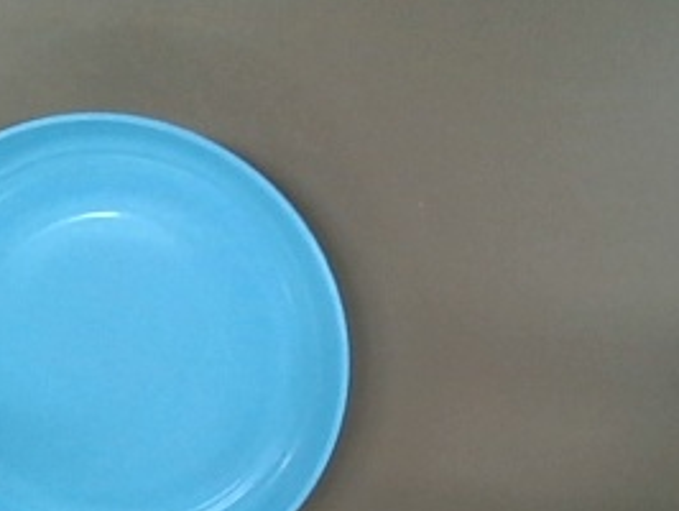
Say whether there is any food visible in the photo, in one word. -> No
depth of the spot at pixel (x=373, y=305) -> 0.416 m
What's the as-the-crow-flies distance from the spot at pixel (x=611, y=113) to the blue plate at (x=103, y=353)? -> 0.230 m
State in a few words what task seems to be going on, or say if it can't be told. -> Unclear from this photo
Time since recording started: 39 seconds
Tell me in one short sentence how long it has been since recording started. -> It has been 39 seconds since recording started.
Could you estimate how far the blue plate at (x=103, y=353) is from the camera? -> 0.410 m
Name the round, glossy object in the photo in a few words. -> A plate or shallow bowl
